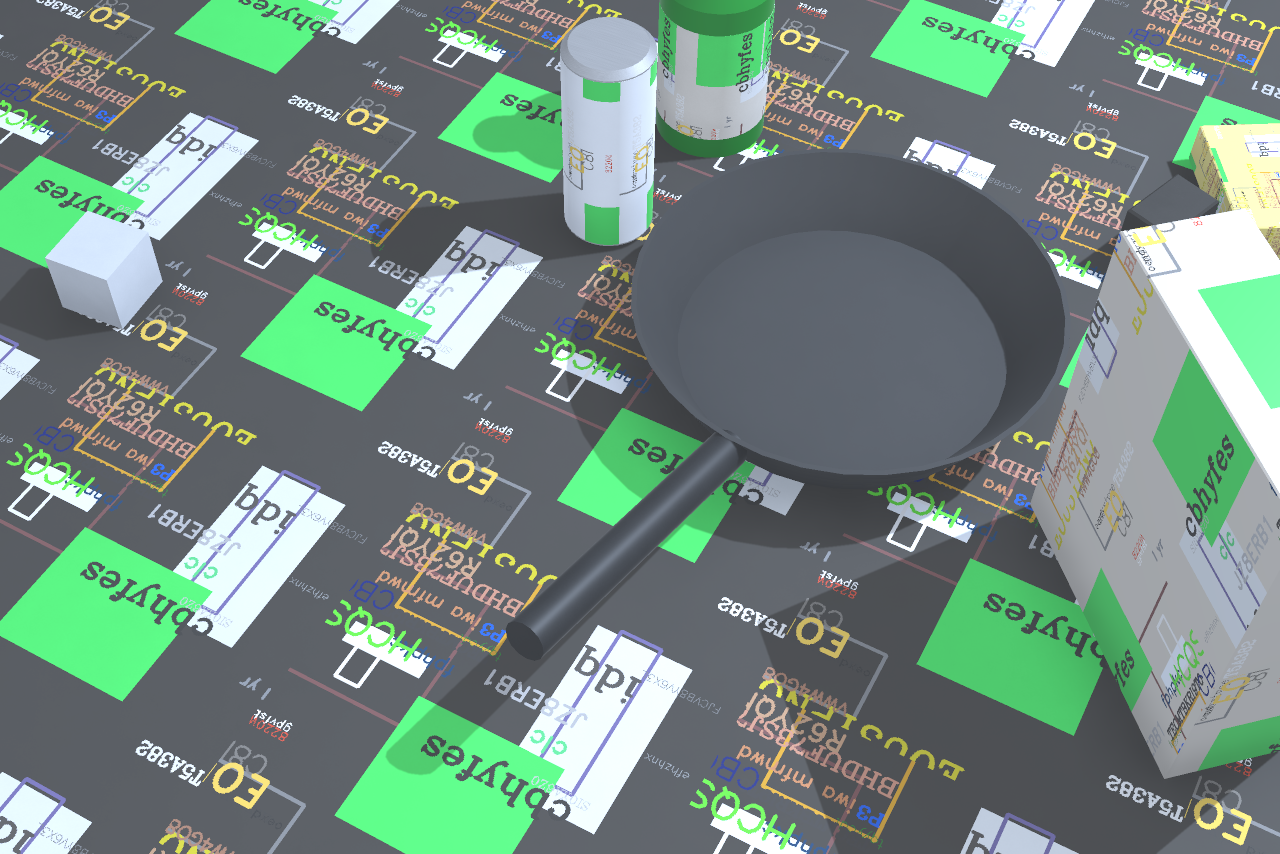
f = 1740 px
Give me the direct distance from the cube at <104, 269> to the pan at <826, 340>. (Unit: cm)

40.5 centimetres

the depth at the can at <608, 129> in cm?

95.7 centimetres

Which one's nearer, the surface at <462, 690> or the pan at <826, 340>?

The surface at <462, 690>

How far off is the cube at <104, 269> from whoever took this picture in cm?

96.1 centimetres

